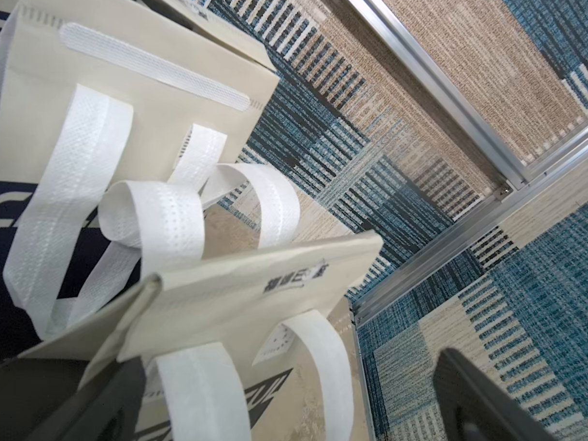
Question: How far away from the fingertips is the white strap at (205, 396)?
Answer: Roughly 1.1 in

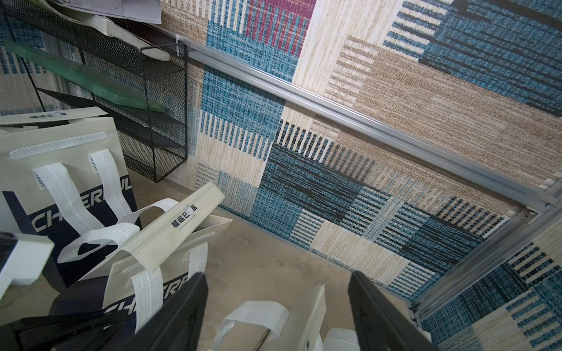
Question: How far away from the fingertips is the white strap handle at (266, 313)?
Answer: Roughly 5.6 in

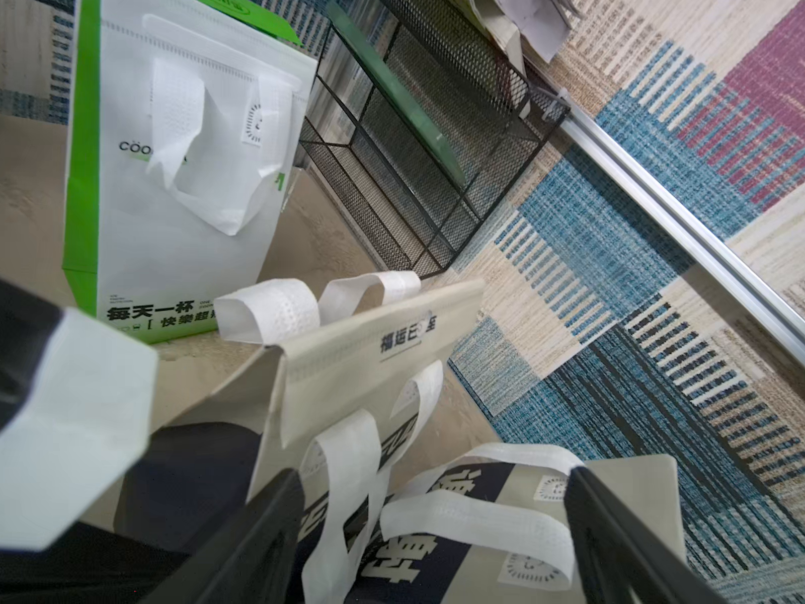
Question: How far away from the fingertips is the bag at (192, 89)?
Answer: Roughly 10.0 in

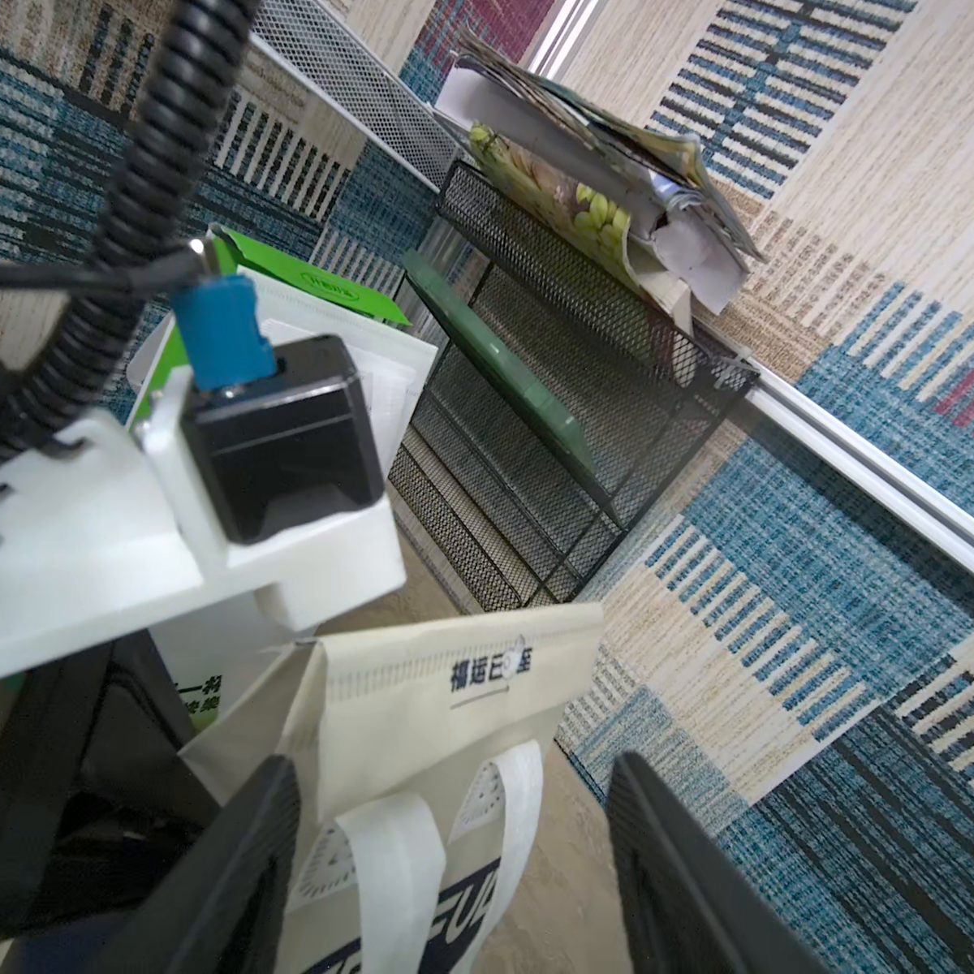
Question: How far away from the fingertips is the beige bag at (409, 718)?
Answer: Roughly 1.3 in

